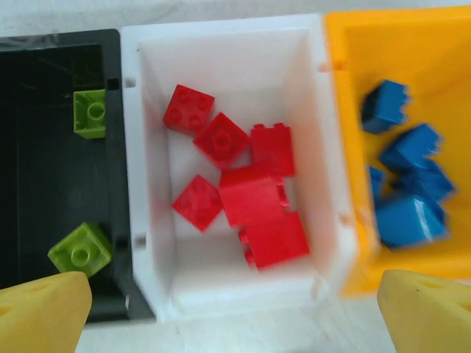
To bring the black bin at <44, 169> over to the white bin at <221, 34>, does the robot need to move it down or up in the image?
Up.
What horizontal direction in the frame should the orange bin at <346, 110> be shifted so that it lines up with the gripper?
Left.
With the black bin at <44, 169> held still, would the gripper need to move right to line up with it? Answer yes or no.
No.
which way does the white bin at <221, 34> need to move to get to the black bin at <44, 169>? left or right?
Left.
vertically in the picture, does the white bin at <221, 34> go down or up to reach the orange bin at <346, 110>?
Down.
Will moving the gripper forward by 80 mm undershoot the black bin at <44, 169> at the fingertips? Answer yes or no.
Yes.
